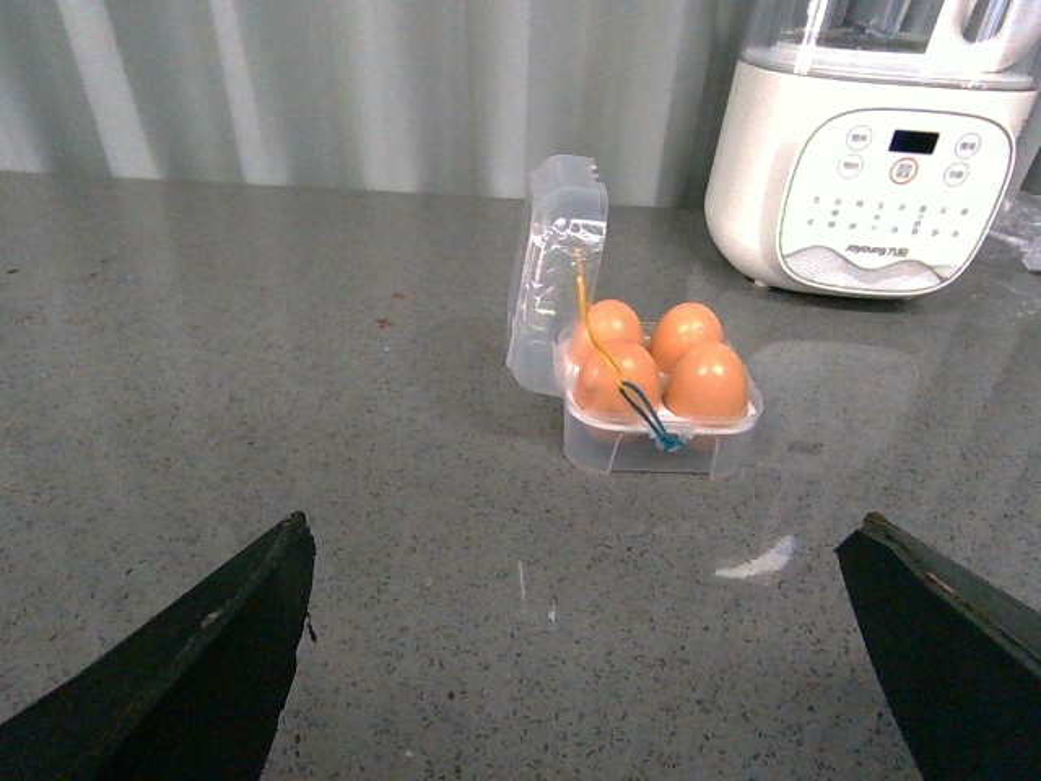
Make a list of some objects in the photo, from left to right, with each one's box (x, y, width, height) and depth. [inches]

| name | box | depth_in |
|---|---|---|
| clear plastic egg carton | [506, 156, 257, 324] | 10.5 |
| brown egg | [571, 299, 75, 67] | 13.6 |
| brown egg | [574, 340, 88, 81] | 12.4 |
| brown egg | [651, 301, 73, 72] | 13.8 |
| brown egg | [664, 342, 86, 81] | 12.3 |
| white kitchen blender | [706, 0, 335, 298] | 17.7 |

